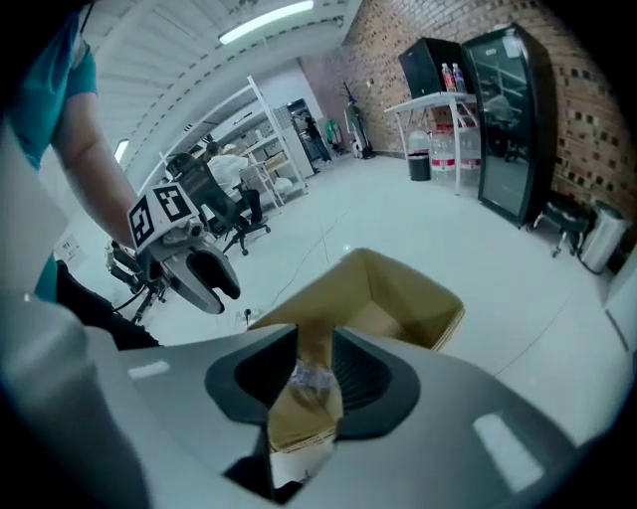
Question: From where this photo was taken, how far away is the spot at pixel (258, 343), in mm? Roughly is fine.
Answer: Approx. 73 millimeters.

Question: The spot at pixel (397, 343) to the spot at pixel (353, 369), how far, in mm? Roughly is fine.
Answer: Approx. 31 millimeters.

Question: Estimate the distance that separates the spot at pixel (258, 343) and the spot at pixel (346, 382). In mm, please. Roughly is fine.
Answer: Approx. 64 millimeters.

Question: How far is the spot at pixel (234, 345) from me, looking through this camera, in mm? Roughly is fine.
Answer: Approx. 67 millimeters.

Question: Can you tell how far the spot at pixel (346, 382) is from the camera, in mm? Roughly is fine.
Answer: Approx. 80 millimeters.

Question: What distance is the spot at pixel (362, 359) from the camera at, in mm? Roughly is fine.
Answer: Approx. 67 millimeters.

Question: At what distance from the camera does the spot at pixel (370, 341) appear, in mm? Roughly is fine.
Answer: Approx. 74 millimeters.

